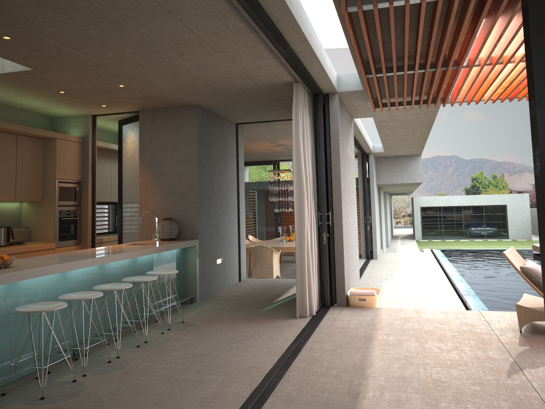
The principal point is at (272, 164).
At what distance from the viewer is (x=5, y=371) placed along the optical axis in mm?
3765

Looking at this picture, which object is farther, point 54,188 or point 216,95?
point 54,188

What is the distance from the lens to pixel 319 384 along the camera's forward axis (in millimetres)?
3631

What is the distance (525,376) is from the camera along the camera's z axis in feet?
12.1

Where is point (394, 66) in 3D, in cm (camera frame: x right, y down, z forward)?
(125, -101, 484)

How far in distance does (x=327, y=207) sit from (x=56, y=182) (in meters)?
4.08

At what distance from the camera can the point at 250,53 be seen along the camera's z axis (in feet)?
16.1

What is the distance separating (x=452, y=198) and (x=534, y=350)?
89.1ft

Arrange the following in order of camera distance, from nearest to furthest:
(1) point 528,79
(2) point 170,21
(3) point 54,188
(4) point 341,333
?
(1) point 528,79, (2) point 170,21, (4) point 341,333, (3) point 54,188

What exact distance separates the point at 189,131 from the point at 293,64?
8.49ft

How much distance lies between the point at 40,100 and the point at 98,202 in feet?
9.93

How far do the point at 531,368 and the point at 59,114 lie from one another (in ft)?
23.6

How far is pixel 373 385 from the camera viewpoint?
3591 millimetres

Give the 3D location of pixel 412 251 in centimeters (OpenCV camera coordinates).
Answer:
(666, 413, 2244)

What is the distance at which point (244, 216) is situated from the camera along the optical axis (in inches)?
358

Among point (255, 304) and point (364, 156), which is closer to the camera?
point (255, 304)

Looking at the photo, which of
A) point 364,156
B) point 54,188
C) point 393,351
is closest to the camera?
point 393,351

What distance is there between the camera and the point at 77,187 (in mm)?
7559

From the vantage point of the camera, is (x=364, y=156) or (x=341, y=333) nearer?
(x=341, y=333)

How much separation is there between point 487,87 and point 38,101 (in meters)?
6.10

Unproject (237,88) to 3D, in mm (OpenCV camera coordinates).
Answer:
(-469, -1025, 6322)

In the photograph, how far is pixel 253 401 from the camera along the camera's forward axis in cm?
330

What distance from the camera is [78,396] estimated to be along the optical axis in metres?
3.47
